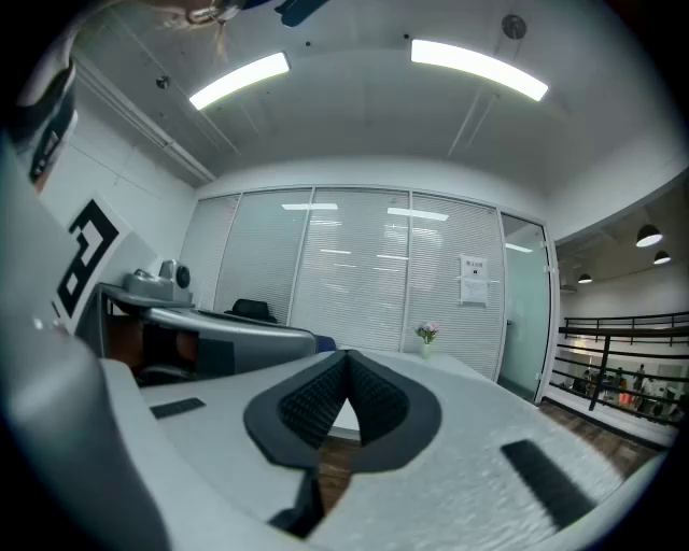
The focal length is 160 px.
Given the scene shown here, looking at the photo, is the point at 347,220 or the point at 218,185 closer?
the point at 347,220

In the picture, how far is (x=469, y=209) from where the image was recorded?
1.54 meters

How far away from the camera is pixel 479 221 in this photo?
4.918 feet

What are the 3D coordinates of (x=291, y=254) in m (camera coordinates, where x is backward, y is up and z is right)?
(-1.655, 0.178, -0.594)

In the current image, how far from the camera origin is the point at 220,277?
1.72 m

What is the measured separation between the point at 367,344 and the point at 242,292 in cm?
145.5

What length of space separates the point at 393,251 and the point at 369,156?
1.29 meters

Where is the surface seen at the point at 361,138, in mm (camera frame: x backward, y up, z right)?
(-1870, 1837, 187)

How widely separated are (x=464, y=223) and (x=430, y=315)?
1077 millimetres

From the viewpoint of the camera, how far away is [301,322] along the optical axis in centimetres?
151.6

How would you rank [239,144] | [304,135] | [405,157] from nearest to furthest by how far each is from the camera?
[405,157], [304,135], [239,144]

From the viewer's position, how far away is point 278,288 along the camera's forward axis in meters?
1.60

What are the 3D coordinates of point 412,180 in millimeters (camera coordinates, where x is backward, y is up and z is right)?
(-1667, 1057, 756)

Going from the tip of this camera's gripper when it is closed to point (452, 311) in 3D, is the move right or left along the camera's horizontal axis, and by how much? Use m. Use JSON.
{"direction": "right", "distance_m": 1.010}

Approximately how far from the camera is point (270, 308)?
1572mm

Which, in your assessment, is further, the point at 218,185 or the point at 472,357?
the point at 218,185

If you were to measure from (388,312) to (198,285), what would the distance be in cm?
241.3

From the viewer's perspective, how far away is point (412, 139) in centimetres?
178.5

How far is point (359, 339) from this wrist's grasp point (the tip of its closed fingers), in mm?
1444

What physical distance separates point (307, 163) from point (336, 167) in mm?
420

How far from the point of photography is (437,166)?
1.67m

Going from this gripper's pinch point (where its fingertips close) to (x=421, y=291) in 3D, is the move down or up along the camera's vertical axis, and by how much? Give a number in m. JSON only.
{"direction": "down", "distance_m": 0.133}

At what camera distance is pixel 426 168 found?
168.2cm

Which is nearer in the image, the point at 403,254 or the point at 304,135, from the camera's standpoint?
the point at 403,254

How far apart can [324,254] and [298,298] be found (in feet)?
1.68

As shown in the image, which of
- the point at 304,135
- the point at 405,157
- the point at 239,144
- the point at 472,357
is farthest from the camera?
the point at 239,144

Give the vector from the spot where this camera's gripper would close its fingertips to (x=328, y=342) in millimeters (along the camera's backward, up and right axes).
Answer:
(-1227, -566, -155)
